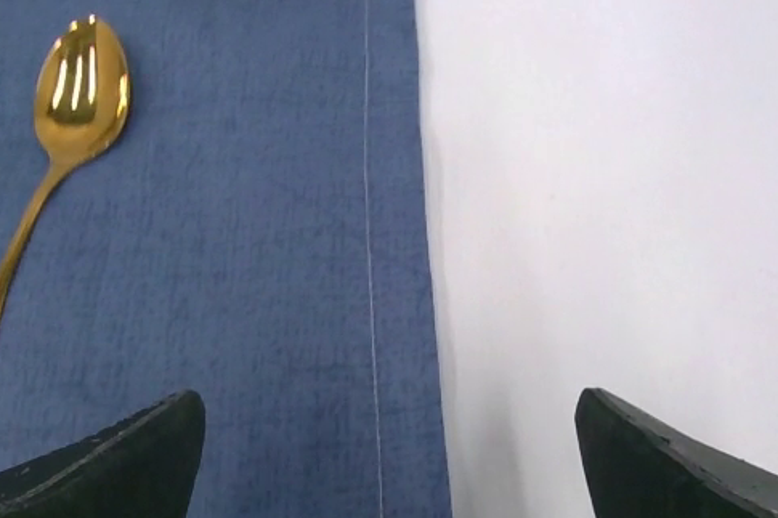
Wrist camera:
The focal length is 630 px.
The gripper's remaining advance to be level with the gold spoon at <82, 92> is five inches.
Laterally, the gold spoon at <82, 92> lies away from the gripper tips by four inches to the left.
